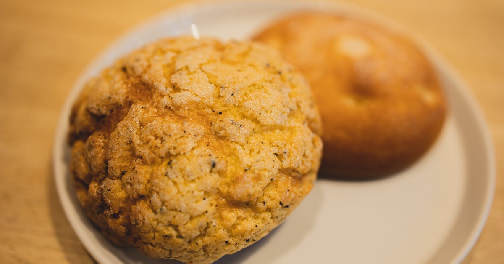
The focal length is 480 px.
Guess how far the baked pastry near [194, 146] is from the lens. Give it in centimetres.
18.0 centimetres.
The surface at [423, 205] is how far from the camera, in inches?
9.1 inches.
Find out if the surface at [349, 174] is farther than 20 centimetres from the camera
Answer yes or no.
Yes.
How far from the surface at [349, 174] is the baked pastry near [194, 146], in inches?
3.7 inches.
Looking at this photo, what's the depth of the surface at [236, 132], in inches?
7.3 inches.
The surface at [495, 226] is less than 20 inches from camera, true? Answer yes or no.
Yes.
